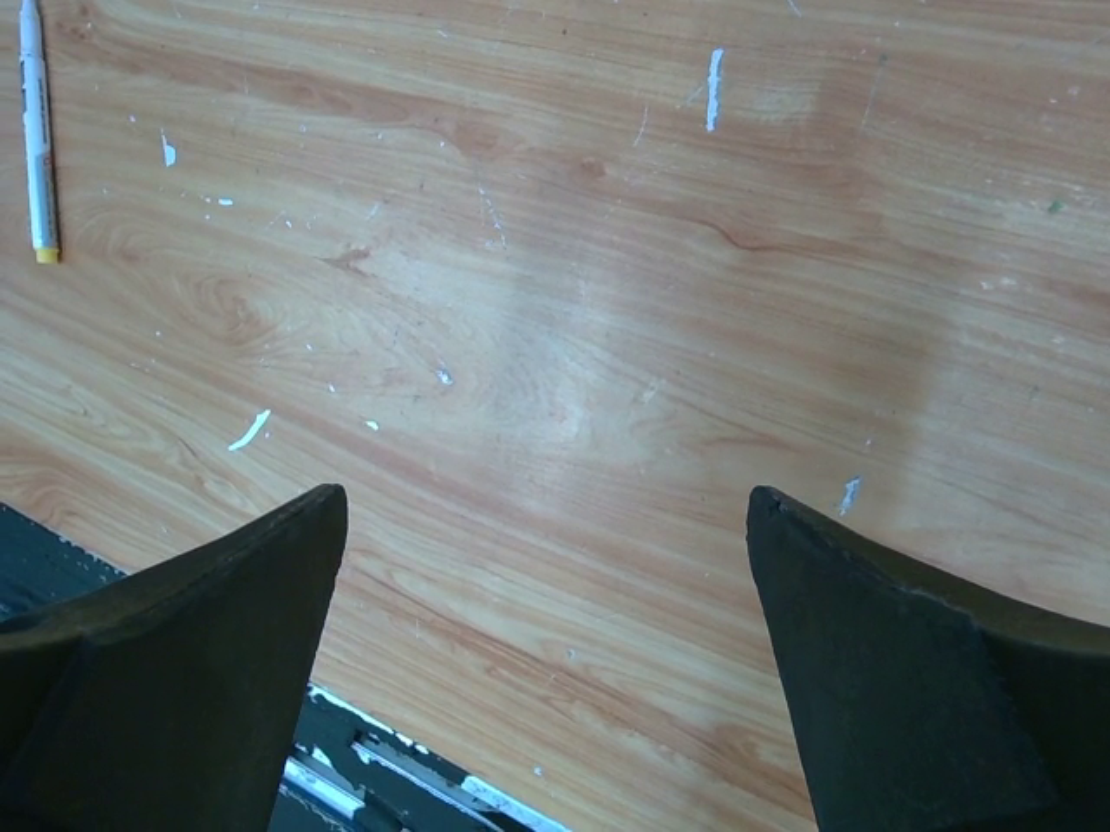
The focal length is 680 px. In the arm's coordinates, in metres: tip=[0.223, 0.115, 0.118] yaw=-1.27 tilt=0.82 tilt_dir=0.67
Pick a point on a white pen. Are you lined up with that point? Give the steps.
White pen: pixel (37, 104)
Going straight down, the gripper lands at: (638, 432)
Offset right in the image ≈ -0.310 m
Offset up in the image ≈ 0.151 m
Image right, in the arm's axes = (cos(yaw), sin(yaw)) = (cos(-1.27), sin(-1.27)) = (0.296, -0.955)
Image up, in the arm's axes = (-sin(yaw), cos(yaw)) = (0.955, 0.296)
Move = offset right × image right + offset up × image up = -0.310 × (0.296, -0.955) + 0.151 × (0.955, 0.296) = (0.052, 0.341) m
New position = tip + move = (0.223, 0.115) + (0.052, 0.341) = (0.275, 0.456) m
Distance to move = √(0.052² + 0.341²) = 0.345 m
Lined up (within 0.02 m)? 0.345 ≥ 0.02, so no
